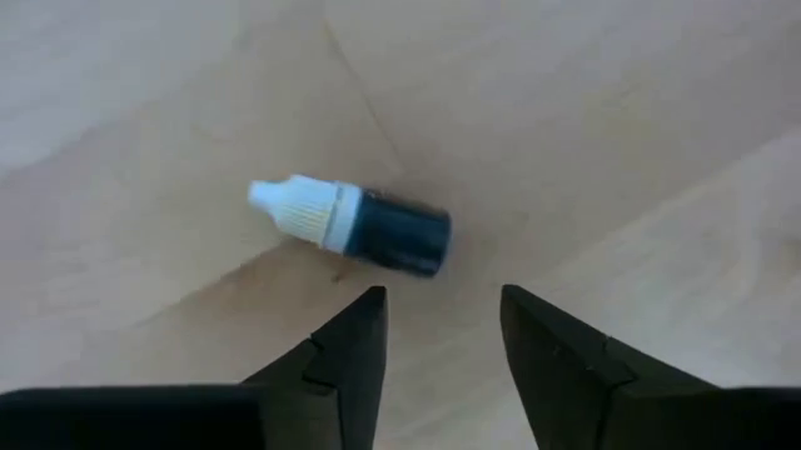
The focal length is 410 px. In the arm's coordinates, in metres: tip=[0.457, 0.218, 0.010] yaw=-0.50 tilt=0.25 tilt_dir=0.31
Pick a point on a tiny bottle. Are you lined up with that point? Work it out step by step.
Tiny bottle: pixel (357, 225)
Where the gripper would land: (437, 294)
Gap right in the image ≈ -0.022 m
Gap up in the image ≈ 0.022 m
Image right, in the arm's axes = (cos(yaw), sin(yaw)) = (cos(-0.50), sin(-0.50)) = (0.878, -0.479)
Image up, in the arm's axes = (-sin(yaw), cos(yaw)) = (0.479, 0.878)
Move = gap right · image right + gap up · image up = -0.022 · (0.878, -0.479) + 0.022 · (0.479, 0.878) = (-0.009, 0.030) m
New position = tip + move = (0.457, 0.218) + (-0.009, 0.030) = (0.448, 0.248) m
Distance to move = √((-0.009)² + 0.030²) = 0.031 m
Lined up (within 0.02 m)? 0.031 ≥ 0.02, so no
